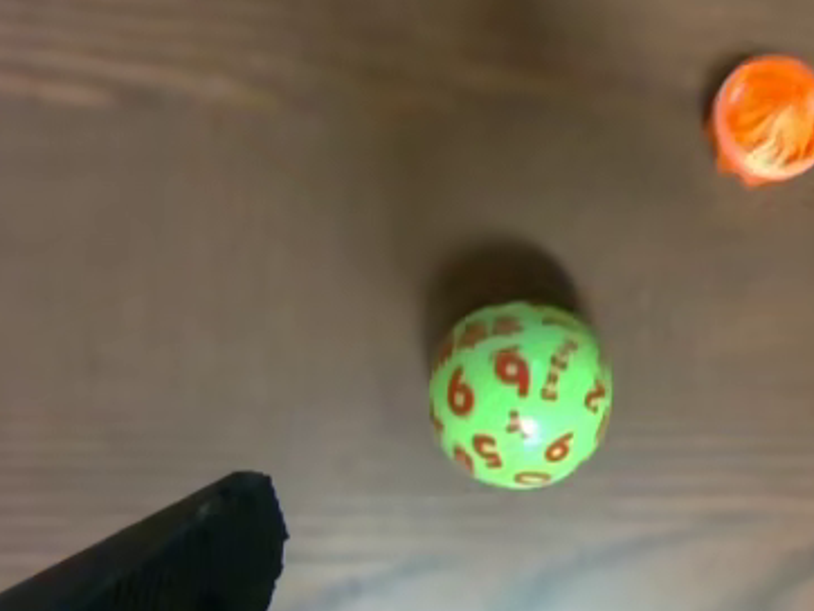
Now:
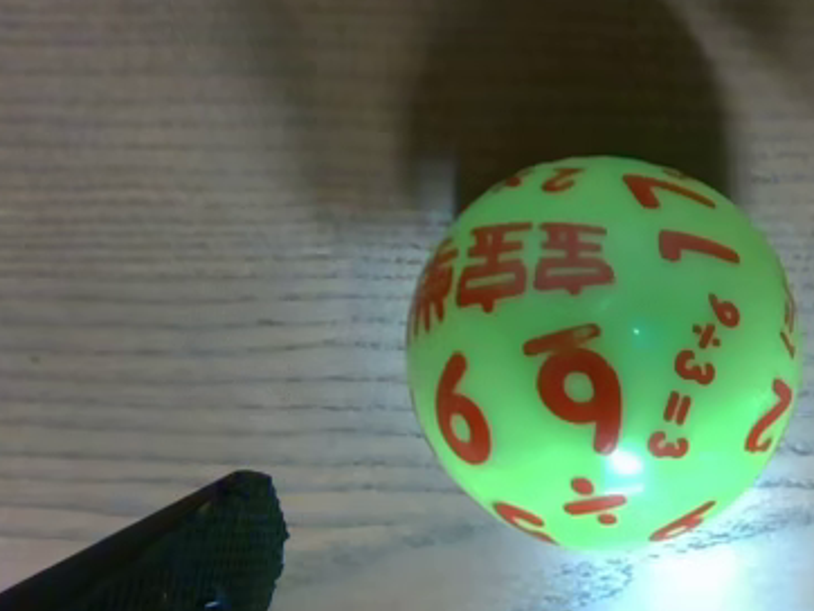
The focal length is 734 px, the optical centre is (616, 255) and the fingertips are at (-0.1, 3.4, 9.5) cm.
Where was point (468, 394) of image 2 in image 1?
[464, 381]
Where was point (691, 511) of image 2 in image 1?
[562, 436]
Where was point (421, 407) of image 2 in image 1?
[437, 399]
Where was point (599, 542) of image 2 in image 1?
[522, 454]
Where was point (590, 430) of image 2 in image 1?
[516, 386]
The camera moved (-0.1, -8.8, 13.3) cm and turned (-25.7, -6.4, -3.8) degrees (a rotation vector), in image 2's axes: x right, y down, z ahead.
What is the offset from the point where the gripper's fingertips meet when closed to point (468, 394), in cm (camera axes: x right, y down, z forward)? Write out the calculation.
In image 1: (464, 381)
Lens distortion: small
Without the rotation = (464, 381) rotated by (25.7, 6.4, 3.8) degrees = (549, 38)
Shift in y = 38 - 394 = -356 px
Pixels from centre = 38 - 255 = -217 px
Depth = (focal length * move down - pixels from centre * move ahead) / shift = (734 * (-8.8) - (-217) * 13.3) / (-356) = (-6459.2 - (-2886.1)) / (-356) = -3573.1 / (-356) = 10.0 cm
Right of the camera = (x - centre x) * depth / focal length = (468 - 616) * 10.0 / 734 = -2.0 cm
Down from the camera = (y - centre y) * depth / focal length = (394 - 255) * 10.0 / 734 = 1.9 cm
From the fingertips = (right, down, depth) - fingertips = (-2.0, 1.9, 10.0) - (-0.1, 3.4, 9.5) = (-1.9, -1.5, 0.5) cm
Would the fingertips close on that exact spot? maybe
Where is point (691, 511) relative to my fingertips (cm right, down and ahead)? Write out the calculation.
In image 1: (562, 436)
Lens distortion: small
Without the rotation = (562, 436) rotated by (25.7, 6.4, 3.8) degrees = (645, 100)
Shift in y = 100 - 511 = -411 px
Pixels from centre = 100 - 255 = -155 px
Depth = (focal length * move down - pixels from centre * move ahead) / shift = (734 * (-8.8) - (-155) * 13.3) / (-411) = (-6459.2 - (-2061.5)) / (-411) = -4397.7 / (-411) = 10.7 cm
Right of the camera = (x - centre x) * depth / focal length = (691 - 616) * 10.7 / 734 = 1.1 cm
Down from the camera = (y - centre y) * depth / focal length = (511 - 255) * 10.7 / 734 = 3.7 cm
From the fingertips = (right, down, depth) - fingertips = (1.1, 3.7, 10.7) - (-0.1, 3.4, 9.5) = (1.2, 0.3, 1.2) cm
Would the fingertips close on that exact spot? maybe
